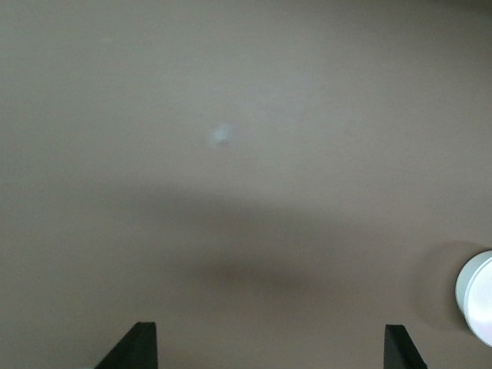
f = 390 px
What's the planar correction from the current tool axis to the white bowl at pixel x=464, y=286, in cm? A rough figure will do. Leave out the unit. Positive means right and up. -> 22, -9
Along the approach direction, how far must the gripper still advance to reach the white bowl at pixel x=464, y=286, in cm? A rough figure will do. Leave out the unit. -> 30
